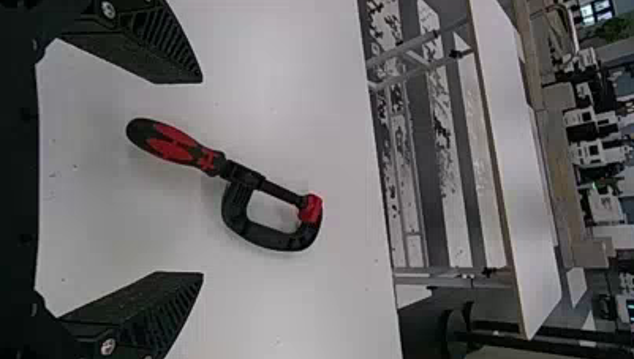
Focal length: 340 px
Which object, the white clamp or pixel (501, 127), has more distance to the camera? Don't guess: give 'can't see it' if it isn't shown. can't see it
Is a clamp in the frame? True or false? true
